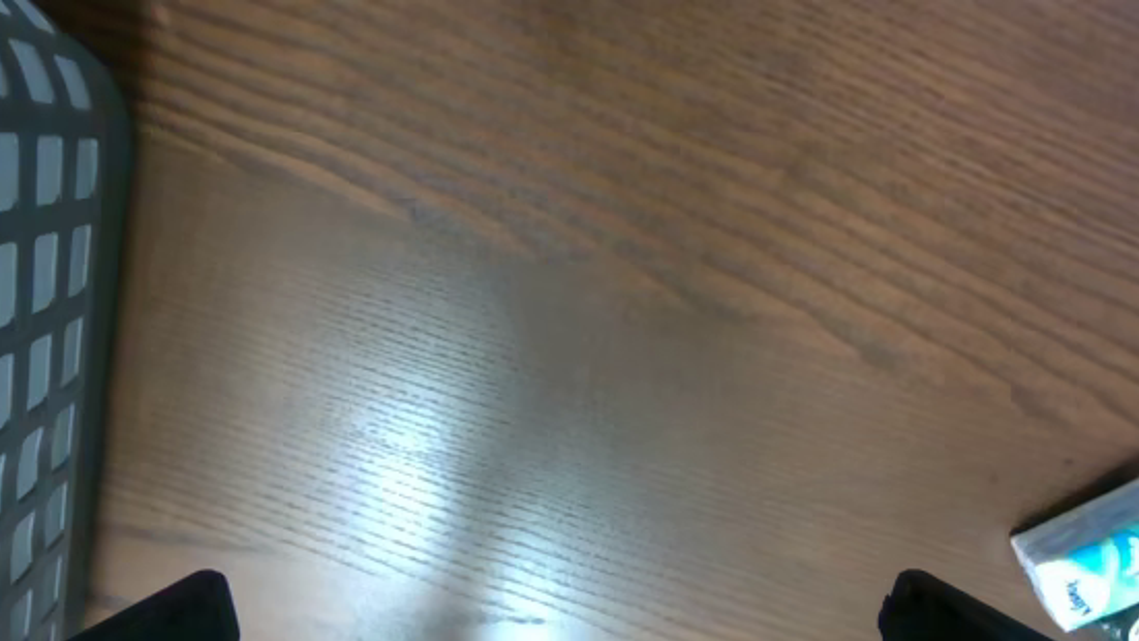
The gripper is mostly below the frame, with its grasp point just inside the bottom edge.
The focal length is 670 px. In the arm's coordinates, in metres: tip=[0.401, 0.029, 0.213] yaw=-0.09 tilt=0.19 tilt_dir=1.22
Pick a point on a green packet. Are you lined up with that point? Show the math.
Green packet: at (1111, 555)
Going straight down, the gripper lands at: (525, 320)
Error right in the image ≈ 0.287 m
Error up in the image ≈ -0.111 m
Image right, in the arm's axes = (cos(yaw), sin(yaw)) = (cos(-0.09), sin(-0.09)) = (0.996, -0.090)
Image up, in the arm's axes = (-sin(yaw), cos(yaw)) = (0.090, 0.996)
Move = error right × image right + error up × image up = 0.287 × (0.996, -0.090) + (-0.111) × (0.090, 0.996) = (0.276, -0.136) m
Goal = tip + move = (0.401, 0.029) + (0.276, -0.136) = (0.677, -0.107) m
Length of the move = √(0.276² + (-0.136)²) = 0.308 m
Lined up (within 0.02 m)? 0.308 ≥ 0.02, so no
